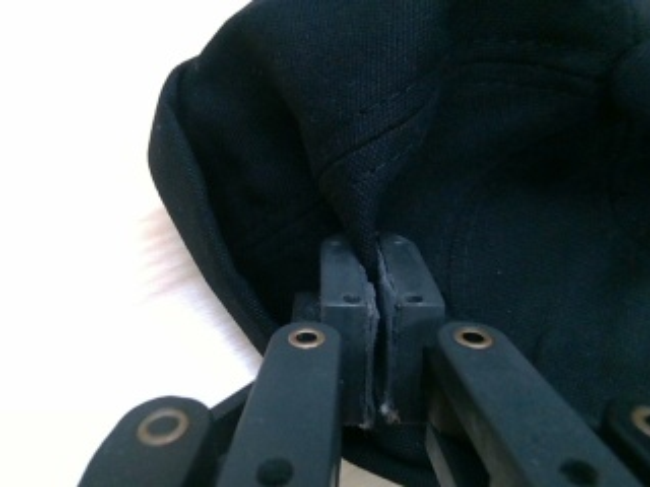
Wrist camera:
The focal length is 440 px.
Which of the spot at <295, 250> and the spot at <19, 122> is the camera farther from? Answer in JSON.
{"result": "spot at <19, 122>"}

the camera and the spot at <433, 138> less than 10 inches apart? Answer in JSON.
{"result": true}

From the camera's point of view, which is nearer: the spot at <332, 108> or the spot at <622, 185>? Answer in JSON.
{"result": "spot at <332, 108>"}

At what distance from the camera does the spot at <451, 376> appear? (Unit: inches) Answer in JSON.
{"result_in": 2.5}

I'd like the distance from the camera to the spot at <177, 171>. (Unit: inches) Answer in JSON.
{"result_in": 4.8}

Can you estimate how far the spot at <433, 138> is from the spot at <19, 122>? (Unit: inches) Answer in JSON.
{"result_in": 6.6}

